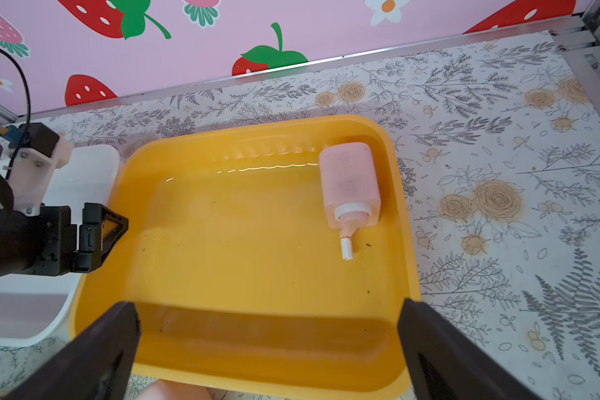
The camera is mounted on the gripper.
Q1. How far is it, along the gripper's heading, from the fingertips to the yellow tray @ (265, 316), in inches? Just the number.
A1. 5.7

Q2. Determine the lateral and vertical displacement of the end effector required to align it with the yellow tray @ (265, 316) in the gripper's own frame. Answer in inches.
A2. left: 0.1, down: 7.6

